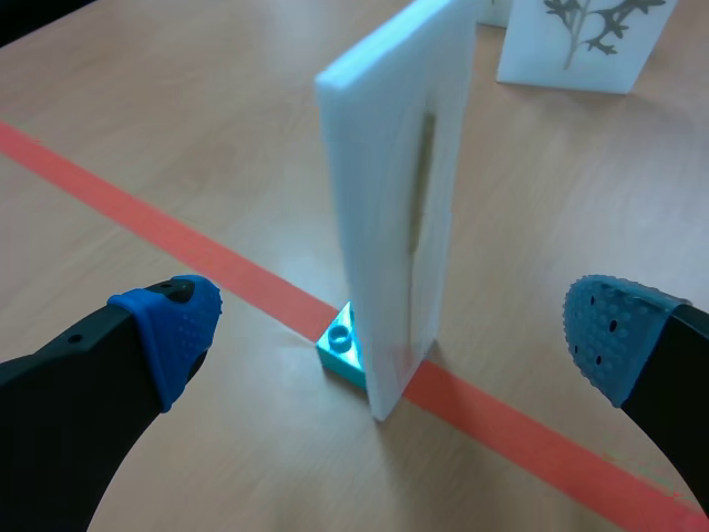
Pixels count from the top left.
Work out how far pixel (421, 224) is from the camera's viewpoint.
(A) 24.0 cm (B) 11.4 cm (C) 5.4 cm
B
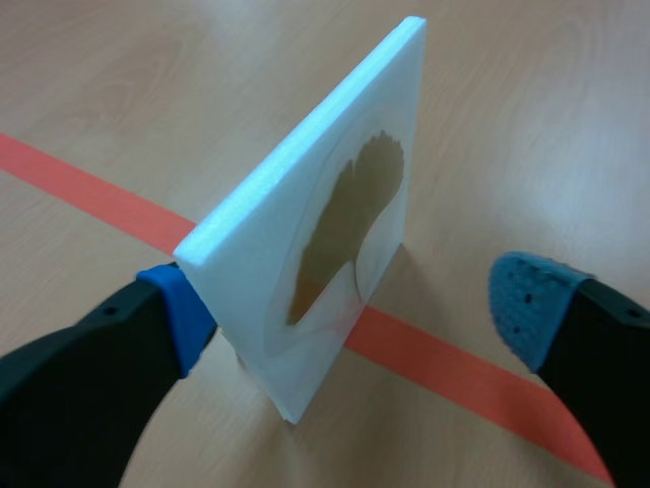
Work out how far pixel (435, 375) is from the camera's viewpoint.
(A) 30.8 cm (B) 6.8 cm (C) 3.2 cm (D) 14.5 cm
D
